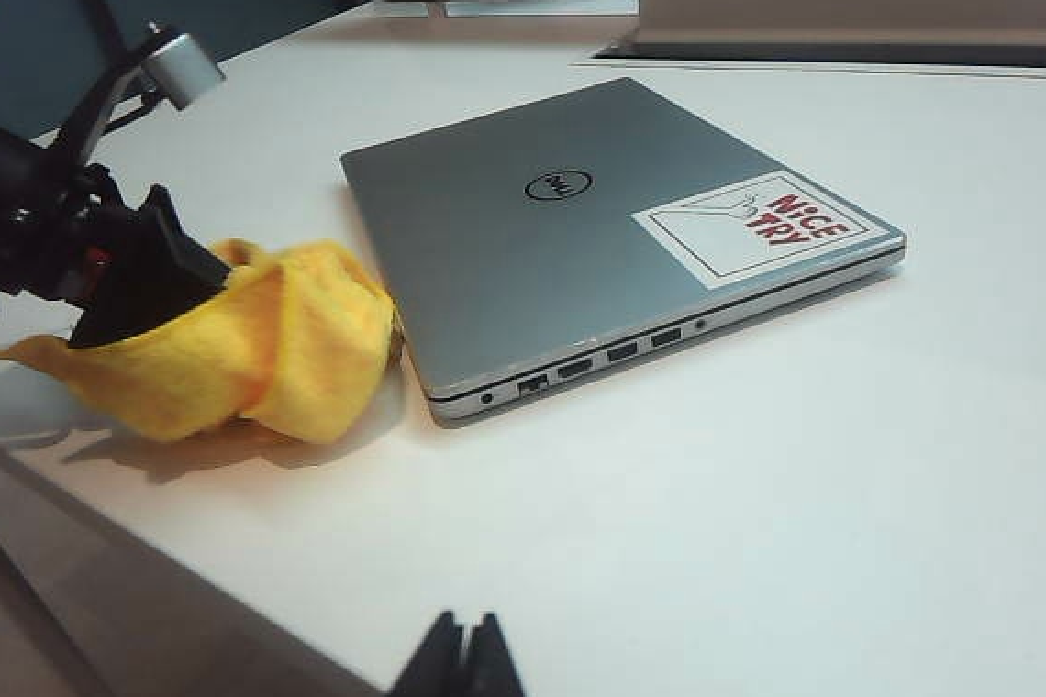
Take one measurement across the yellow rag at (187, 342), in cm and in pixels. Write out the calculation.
True size ≈ 14.2 cm
Opposite edges: (21, 342), (391, 342)
Size in pixels = 391 - 21 = 370 px
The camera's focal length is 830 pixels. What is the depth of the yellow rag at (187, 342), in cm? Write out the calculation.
Distance = focal length * true size / size in pixels = 830 * 14.2 / 370 = 31.9 cm
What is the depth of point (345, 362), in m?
0.335
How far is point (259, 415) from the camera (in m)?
0.335
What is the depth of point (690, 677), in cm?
23.7
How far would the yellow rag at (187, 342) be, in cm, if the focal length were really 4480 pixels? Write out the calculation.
Distance = focal length * true size / size in pixels = 4480 * 14.2 / 370 = 171.9 cm
